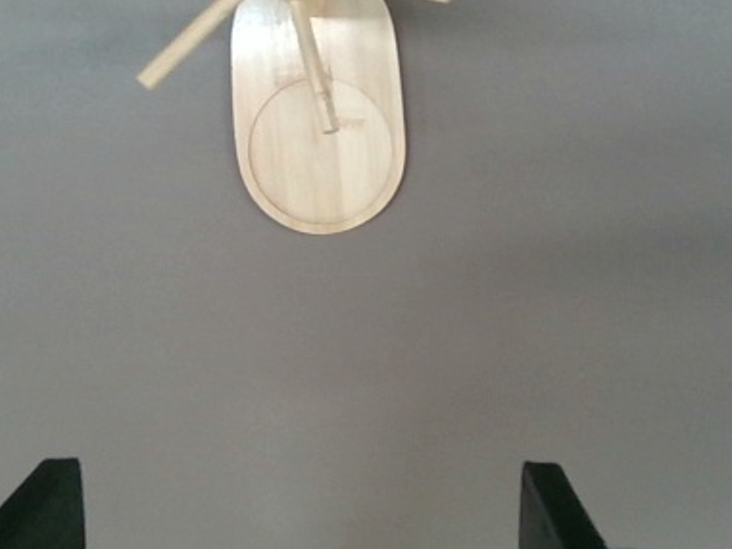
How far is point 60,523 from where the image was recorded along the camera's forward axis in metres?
0.142

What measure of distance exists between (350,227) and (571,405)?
254 millimetres

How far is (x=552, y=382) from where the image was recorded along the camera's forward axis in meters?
0.667

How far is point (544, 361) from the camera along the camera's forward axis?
66.2 cm

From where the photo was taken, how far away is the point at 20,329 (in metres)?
0.656

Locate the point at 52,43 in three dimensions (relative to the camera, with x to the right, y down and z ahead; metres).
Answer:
(-0.256, -0.189, 0.590)

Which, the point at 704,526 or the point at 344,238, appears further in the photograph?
the point at 704,526

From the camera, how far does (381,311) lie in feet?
2.133

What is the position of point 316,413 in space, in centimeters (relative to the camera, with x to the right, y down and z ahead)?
(-4.5, 12.4, 67.7)

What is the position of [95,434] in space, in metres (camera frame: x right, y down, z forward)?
(-0.248, 0.146, 0.684)

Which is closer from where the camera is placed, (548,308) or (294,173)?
(294,173)

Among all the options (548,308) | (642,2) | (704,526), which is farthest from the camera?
(704,526)

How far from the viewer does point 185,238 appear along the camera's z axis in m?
0.634

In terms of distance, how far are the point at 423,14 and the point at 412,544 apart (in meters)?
0.476

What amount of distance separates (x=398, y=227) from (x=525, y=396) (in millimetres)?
190

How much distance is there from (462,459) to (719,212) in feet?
1.016

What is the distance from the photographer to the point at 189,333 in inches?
25.85

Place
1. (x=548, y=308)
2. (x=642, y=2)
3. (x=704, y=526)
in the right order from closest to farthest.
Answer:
(x=642, y=2) → (x=548, y=308) → (x=704, y=526)

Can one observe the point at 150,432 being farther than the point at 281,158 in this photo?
Yes

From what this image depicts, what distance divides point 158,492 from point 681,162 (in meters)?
0.547

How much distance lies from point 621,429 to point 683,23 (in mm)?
351

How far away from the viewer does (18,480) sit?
0.697 metres

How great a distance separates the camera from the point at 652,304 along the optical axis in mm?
647
